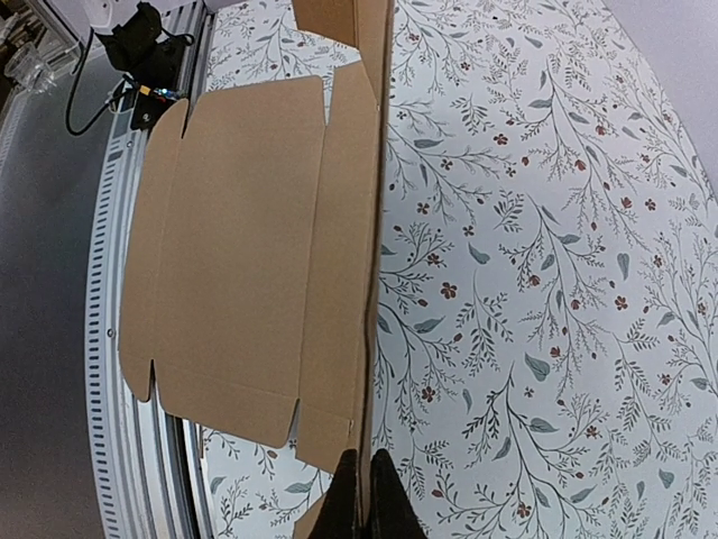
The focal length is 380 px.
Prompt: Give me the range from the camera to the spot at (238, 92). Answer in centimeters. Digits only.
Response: 37.6

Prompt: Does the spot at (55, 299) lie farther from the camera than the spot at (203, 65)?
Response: no

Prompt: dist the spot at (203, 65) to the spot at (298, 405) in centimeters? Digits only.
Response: 51.5

